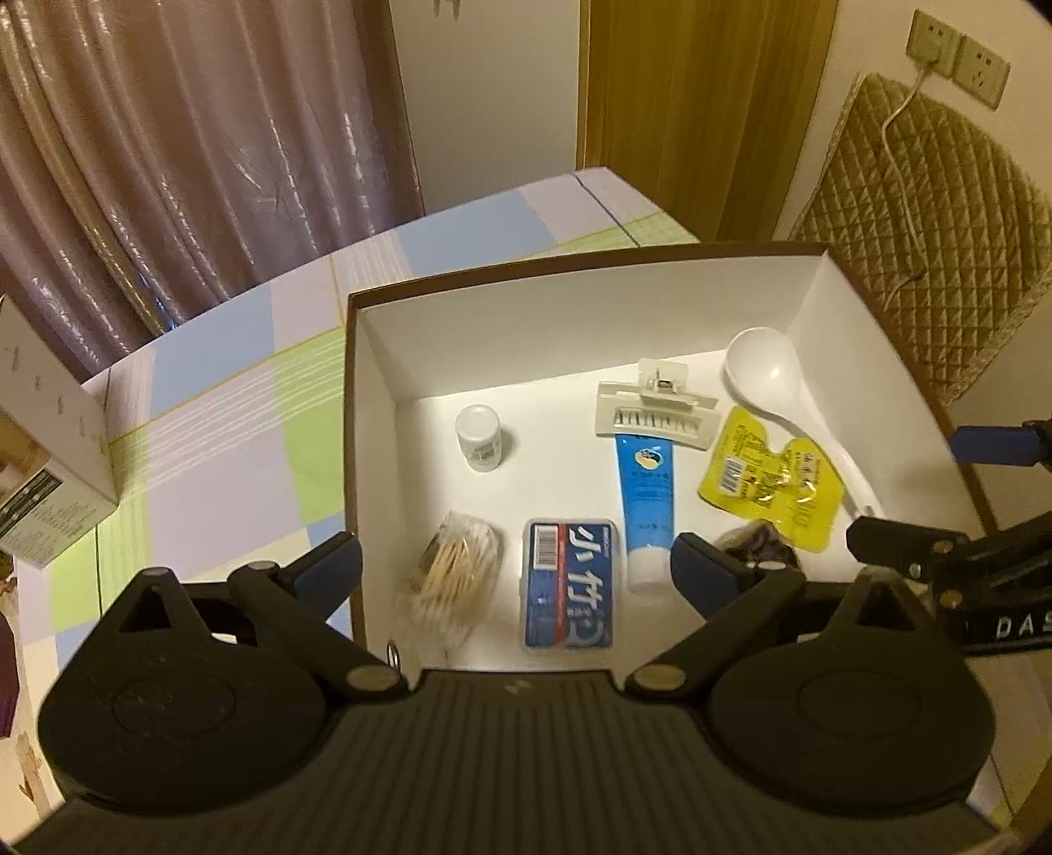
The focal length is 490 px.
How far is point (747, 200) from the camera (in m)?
0.753
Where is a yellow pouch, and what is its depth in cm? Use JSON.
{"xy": [765, 476], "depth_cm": 31.2}
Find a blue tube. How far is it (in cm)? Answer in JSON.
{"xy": [645, 494], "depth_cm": 30.7}
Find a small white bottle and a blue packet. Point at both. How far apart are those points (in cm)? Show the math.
Small white bottle: at (480, 438), depth ≈ 30.1 cm
Blue packet: at (569, 592), depth ≈ 26.3 cm
Gap across the image ≈ 10.0 cm
Depth gap = 30.1 − 26.3 = 3.8 cm
Straight-line distance = √(gap across the image² + depth gap²) = √(10.0² + 3.8²) = 10.7 cm
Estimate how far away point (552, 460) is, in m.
0.343
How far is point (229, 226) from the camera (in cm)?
114.6
